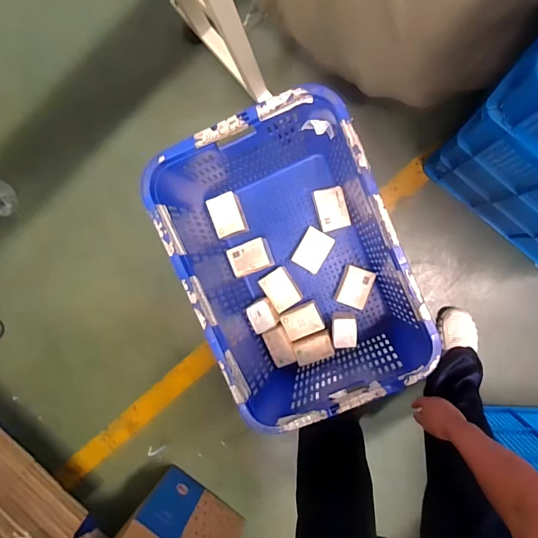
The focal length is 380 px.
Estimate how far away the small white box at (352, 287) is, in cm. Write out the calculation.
Edge pixels: (363, 268), (348, 307)
Actual size ≈ 12.9 cm
Apparent size = √((363 - 348)² + (307 - 268)²) = 42 px
Distance from the camera = focal length · actual size / apparent size = 380 · 12.9 / 42 = 116.7 cm
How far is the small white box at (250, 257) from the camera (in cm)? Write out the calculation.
Edge pixels: (230, 266), (269, 251)
Actual size ≈ 13.2 cm
Apparent size = √((269 - 230)² + (266 - 251)²) = 42 px
Distance from the camera = focal length · actual size / apparent size = 380 · 13.2 / 42 = 119.4 cm
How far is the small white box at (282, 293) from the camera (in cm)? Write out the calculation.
Edge pixels: (269, 272), (291, 307)
Actual size ≈ 13.1 cm
Apparent size = √((291 - 269)² + (307 - 272)²) = 41 px
Distance from the camera = focal length · actual size / apparent size = 380 · 13.1 / 41 = 121.4 cm
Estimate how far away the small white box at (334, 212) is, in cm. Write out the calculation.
Edge pixels: (325, 188), (336, 230)
Actual size ≈ 13.2 cm
Apparent size = √((336 - 325)² + (230 - 188)²) = 43 px
Distance from the camera = focal length · actual size / apparent size = 380 · 13.2 / 43 = 116.7 cm
